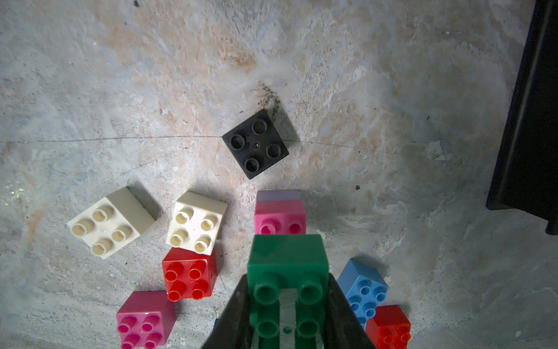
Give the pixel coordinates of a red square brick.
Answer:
(188, 276)
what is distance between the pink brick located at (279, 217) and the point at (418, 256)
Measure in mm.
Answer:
153 mm
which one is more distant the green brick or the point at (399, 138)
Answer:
the point at (399, 138)
